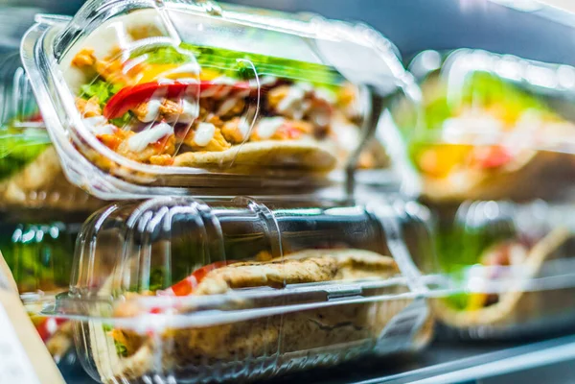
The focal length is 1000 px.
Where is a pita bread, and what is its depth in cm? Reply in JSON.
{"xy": [264, 330], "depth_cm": 48.6}
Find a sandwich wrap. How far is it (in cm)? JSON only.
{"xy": [207, 102], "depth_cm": 50.5}
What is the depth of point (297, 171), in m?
0.56
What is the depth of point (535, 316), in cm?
67.0
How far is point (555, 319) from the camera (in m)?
0.69
